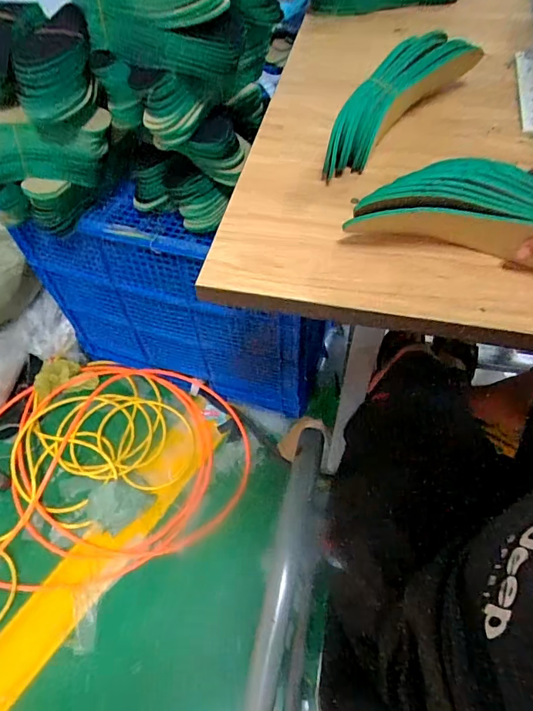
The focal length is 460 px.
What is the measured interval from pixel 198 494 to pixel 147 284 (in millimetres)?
517

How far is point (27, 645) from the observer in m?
1.006

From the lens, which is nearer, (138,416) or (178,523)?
(178,523)

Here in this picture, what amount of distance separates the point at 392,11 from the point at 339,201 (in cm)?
46.8

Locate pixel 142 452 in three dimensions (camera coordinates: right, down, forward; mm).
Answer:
(-325, 253, 1211)

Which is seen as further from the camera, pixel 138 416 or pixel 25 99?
pixel 138 416

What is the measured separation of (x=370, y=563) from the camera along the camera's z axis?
517mm

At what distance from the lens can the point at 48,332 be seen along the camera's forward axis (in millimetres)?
1380

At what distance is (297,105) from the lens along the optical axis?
2.223ft

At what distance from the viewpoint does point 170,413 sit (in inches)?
49.77

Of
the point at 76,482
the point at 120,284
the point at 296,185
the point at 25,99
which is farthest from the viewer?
the point at 76,482

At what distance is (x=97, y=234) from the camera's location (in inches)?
34.96

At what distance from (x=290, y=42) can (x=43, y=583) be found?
4.630 ft

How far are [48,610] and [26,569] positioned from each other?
108 millimetres

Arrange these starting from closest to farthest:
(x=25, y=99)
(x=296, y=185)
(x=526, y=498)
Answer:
(x=526, y=498), (x=296, y=185), (x=25, y=99)

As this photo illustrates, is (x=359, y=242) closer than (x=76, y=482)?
Yes

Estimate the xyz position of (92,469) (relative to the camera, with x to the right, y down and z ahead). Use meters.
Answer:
(-0.443, 0.290, 1.179)

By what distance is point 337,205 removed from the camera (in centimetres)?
55.4

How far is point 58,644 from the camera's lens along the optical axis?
40.02 inches

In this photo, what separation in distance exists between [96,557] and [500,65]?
49.03 inches

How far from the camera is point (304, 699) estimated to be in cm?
88.9

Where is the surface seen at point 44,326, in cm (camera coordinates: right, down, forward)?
(-66.8, -8.7, 138.5)

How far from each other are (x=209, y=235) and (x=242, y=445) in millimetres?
572
